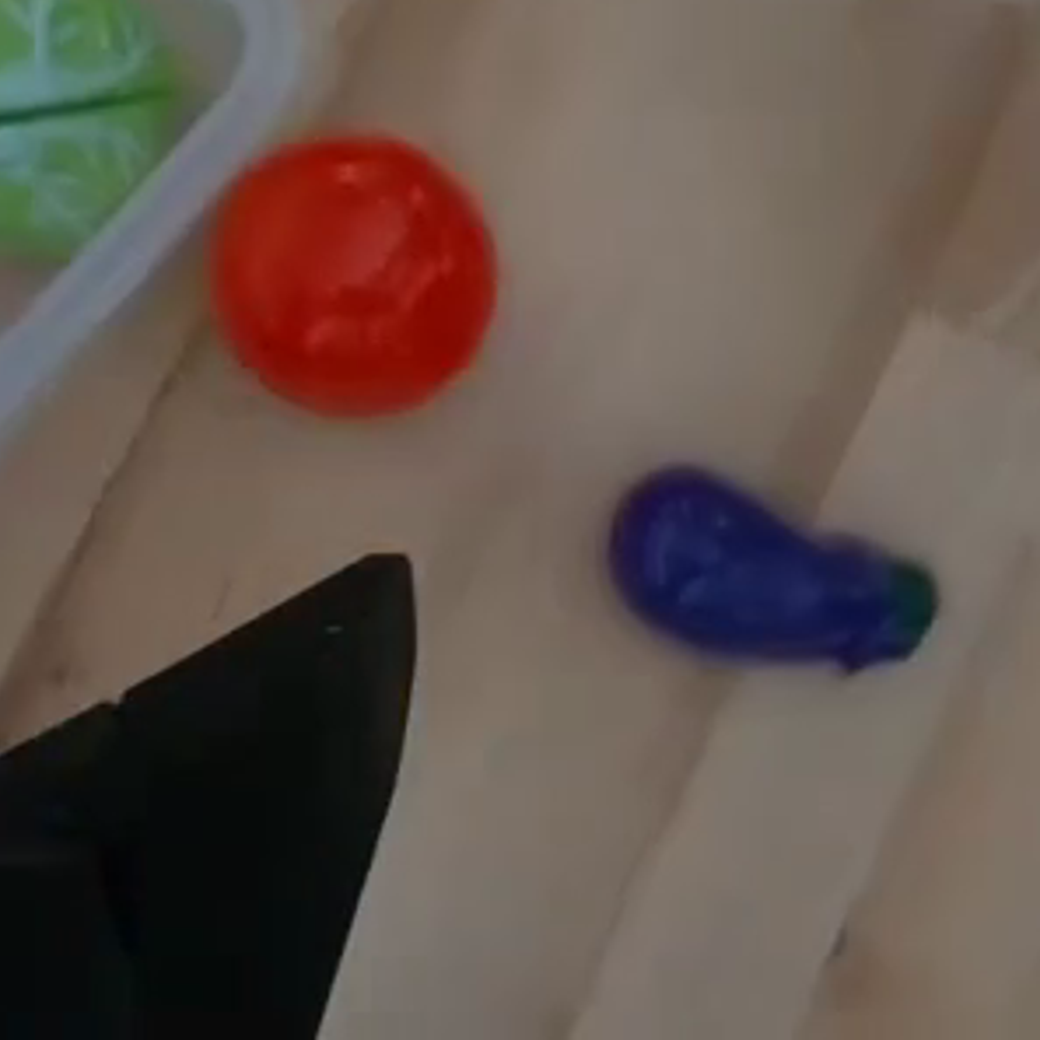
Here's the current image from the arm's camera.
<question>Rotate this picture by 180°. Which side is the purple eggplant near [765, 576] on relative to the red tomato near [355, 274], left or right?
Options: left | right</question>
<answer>left</answer>
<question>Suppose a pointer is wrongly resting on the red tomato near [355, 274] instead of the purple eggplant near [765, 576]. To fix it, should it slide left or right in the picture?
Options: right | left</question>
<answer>right</answer>
